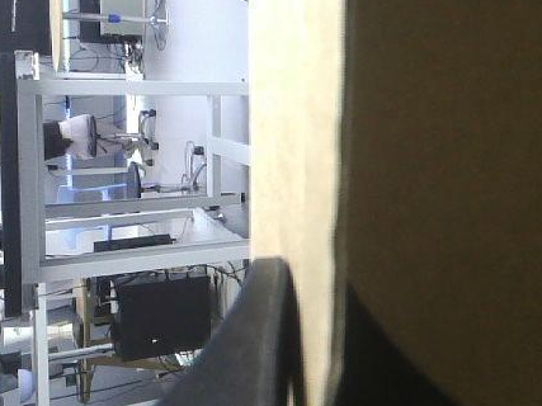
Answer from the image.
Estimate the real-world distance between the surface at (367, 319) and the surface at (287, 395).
1.7cm
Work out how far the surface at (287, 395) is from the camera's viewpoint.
9.6cm
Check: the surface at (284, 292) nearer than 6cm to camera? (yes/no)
no
